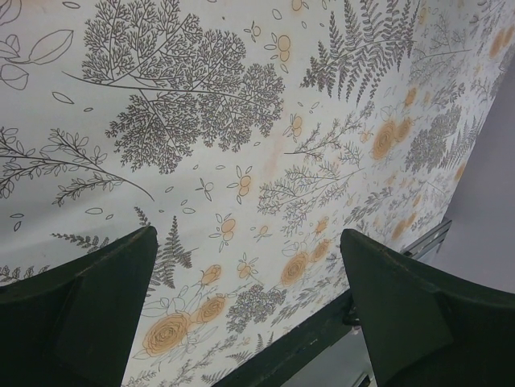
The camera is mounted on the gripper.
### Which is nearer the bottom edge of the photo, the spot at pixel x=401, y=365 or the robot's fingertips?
The spot at pixel x=401, y=365 is closer to the bottom edge than the robot's fingertips.

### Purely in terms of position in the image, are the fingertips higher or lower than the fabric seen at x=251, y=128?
The fingertips are lower in the image.

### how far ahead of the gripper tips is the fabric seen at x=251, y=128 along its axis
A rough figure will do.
The fabric seen at x=251, y=128: 0.09 metres.

